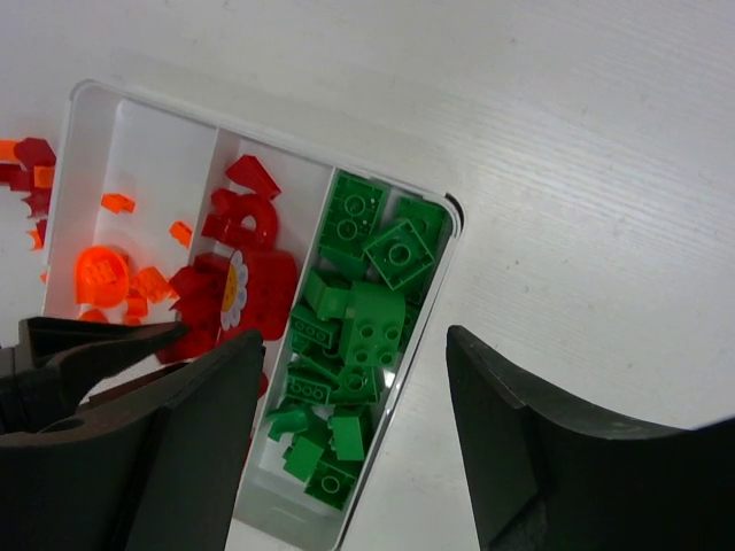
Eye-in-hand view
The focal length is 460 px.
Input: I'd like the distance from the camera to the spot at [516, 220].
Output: 29.6 cm
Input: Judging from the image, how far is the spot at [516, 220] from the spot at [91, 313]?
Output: 32.8 cm
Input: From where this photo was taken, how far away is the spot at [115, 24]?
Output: 32.3 cm
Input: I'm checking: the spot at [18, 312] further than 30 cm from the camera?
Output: yes
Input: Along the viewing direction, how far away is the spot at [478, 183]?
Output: 29.6 cm
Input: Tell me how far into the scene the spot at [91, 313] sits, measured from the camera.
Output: 35.6 cm
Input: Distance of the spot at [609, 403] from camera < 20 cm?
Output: no
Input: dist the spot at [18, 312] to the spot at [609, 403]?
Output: 47.1 cm
